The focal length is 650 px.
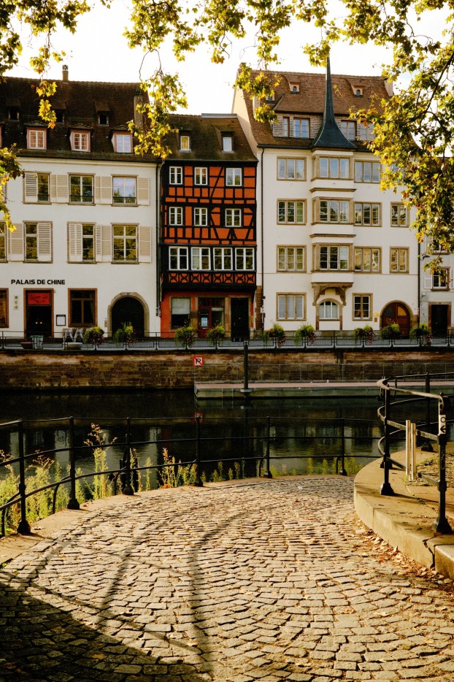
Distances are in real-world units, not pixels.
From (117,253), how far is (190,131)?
377 inches

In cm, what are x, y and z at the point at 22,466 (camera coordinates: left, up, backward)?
(210, -129, -665)

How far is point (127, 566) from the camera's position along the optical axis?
205 inches

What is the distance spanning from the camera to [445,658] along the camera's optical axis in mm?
3398

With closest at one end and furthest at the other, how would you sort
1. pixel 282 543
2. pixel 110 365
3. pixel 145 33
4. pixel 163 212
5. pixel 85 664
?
pixel 85 664, pixel 282 543, pixel 145 33, pixel 110 365, pixel 163 212

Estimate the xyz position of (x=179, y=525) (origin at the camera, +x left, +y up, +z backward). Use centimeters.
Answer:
(50, -195, -683)

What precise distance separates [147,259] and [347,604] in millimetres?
38570

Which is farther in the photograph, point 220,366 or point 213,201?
point 213,201

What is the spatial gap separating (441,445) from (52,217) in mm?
39033

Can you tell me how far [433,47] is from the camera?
9466 mm

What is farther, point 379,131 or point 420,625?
point 379,131

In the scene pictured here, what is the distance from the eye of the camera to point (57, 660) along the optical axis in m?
3.49

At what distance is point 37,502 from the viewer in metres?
10.6

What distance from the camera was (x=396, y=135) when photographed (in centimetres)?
974

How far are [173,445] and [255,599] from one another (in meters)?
16.5

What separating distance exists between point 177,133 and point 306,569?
1593 inches

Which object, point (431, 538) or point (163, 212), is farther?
point (163, 212)

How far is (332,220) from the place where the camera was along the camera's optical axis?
1685 inches

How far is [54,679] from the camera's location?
10.8 ft

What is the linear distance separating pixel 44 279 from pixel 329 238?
18.5 metres

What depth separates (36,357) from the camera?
110ft

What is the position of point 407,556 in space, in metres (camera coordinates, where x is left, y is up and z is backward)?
(-1.43, -1.71, -5.08)

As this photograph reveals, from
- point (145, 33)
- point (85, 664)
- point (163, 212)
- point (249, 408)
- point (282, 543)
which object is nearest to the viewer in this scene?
point (85, 664)
